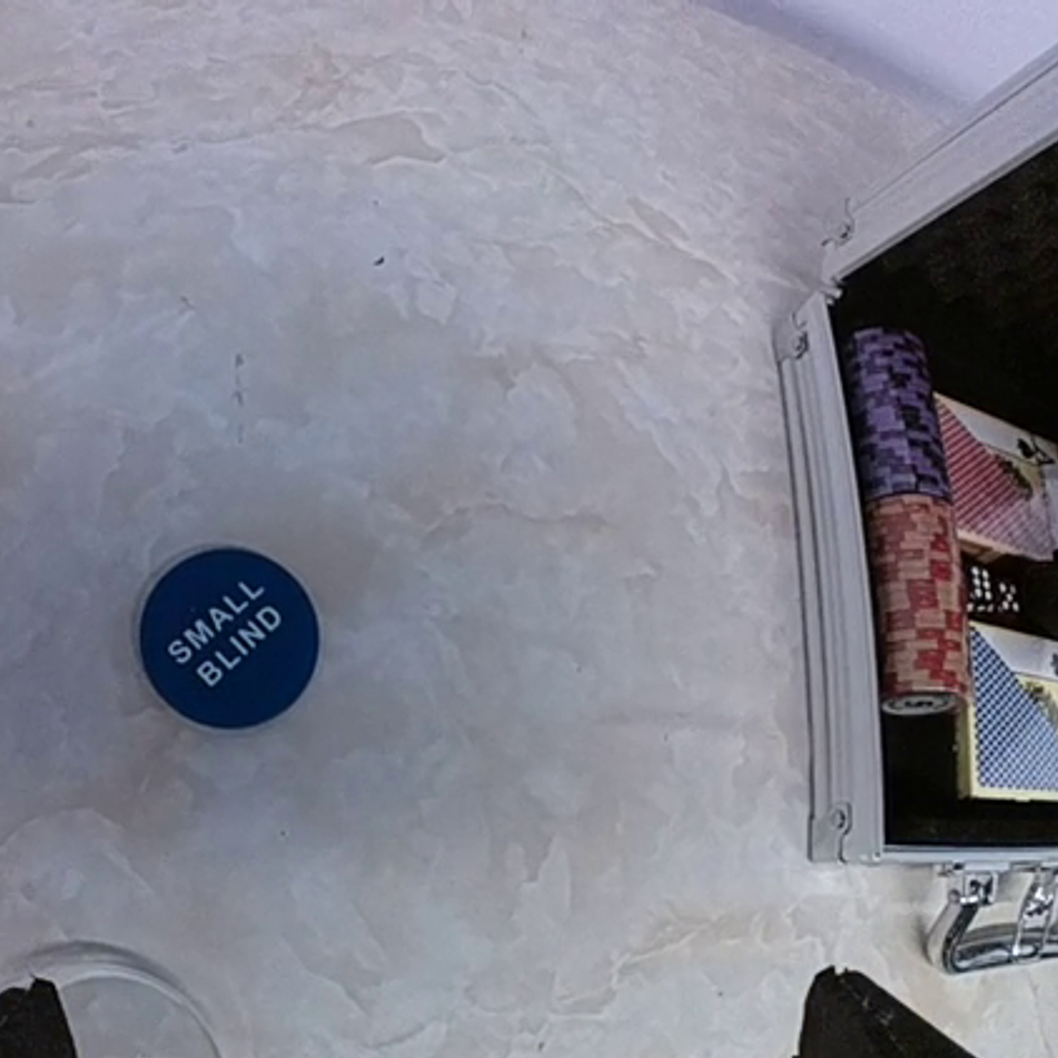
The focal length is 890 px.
Q: Quick check: the blue disc at column 226, row 620 wider than 3 cm? Yes or no?
A: yes
Q: Give me the depth of the case handle.
A: The camera is separated from the case handle by 25.7 cm.
